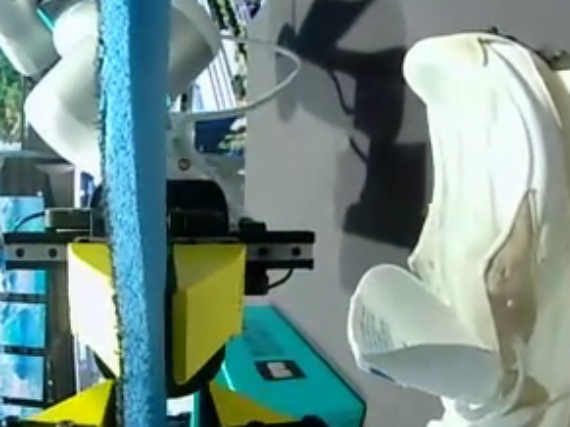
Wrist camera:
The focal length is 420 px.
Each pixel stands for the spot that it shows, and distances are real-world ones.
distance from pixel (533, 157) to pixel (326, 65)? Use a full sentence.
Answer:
The actual distance between pixel (533, 157) and pixel (326, 65) is close to 43.7 centimetres.
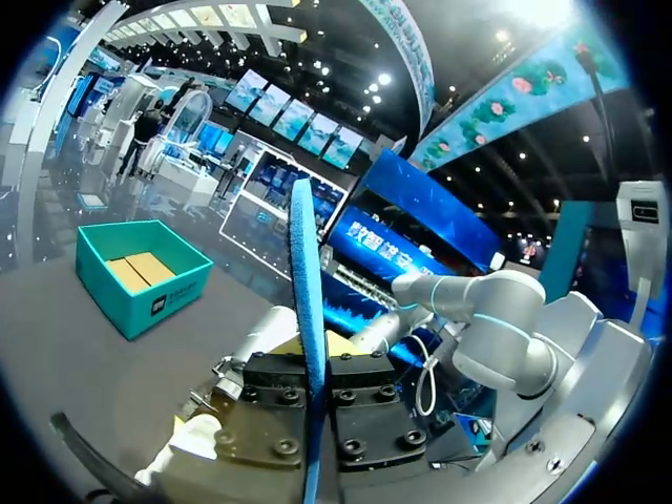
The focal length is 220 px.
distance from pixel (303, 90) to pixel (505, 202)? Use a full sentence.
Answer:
The actual distance between pixel (303, 90) and pixel (505, 202) is close to 688.3 centimetres.
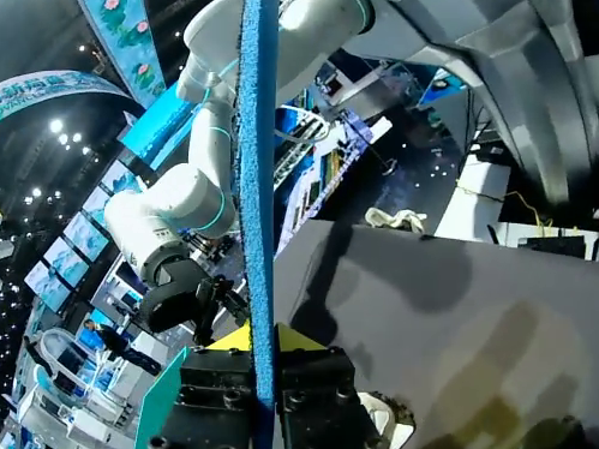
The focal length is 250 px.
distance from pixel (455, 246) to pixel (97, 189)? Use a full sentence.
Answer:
The actual distance between pixel (455, 246) and pixel (97, 189) is close to 695.5 centimetres.
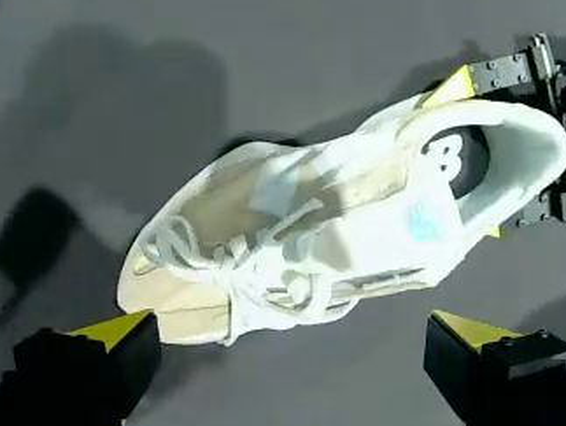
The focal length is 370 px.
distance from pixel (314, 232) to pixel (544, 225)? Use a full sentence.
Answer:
The actual distance between pixel (314, 232) and pixel (544, 225) is close to 27.0 centimetres.
